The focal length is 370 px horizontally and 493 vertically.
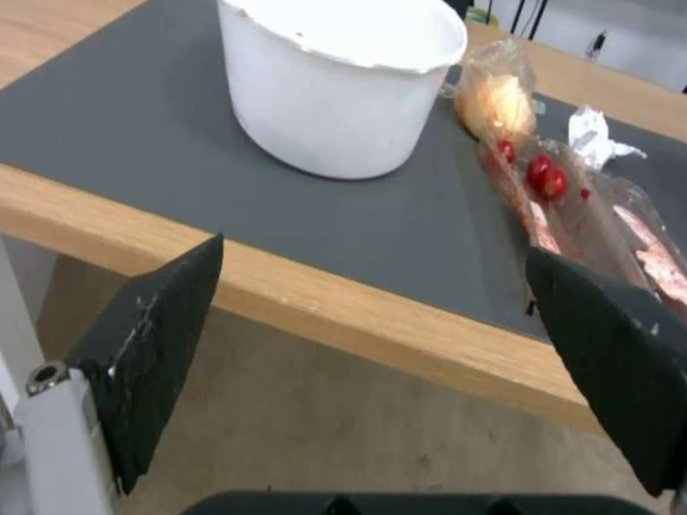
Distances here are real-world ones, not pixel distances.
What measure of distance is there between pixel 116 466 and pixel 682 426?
4.39 inches

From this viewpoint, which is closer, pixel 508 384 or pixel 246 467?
pixel 508 384

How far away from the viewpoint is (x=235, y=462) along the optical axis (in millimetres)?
926

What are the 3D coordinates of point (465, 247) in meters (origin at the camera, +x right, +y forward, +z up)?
(0.100, 0.302, 0.006)

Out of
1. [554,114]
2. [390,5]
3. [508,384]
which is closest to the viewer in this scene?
[508,384]

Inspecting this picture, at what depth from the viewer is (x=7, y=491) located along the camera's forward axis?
0.064 meters

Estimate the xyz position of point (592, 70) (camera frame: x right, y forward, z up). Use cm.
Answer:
(46.7, 68.1, 26.3)

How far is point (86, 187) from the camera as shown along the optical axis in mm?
254

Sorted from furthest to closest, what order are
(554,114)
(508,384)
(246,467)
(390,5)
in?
1. (246,467)
2. (554,114)
3. (390,5)
4. (508,384)

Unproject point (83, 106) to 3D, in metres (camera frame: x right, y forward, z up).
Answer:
(-0.214, 0.299, 0.093)

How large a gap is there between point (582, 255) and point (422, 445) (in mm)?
811

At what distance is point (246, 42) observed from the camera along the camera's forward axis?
0.850ft

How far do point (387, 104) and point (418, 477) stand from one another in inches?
34.93

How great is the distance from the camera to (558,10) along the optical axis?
2.562 metres

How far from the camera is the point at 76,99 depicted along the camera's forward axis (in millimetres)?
302

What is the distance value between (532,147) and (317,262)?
26.5 centimetres

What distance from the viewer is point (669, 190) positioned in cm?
44.4

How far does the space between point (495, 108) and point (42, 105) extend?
0.414m

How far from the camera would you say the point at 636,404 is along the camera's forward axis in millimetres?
81

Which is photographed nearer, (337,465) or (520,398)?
(520,398)

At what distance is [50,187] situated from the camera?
9.81 inches

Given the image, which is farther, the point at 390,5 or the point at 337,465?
the point at 337,465

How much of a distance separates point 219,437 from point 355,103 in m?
0.879
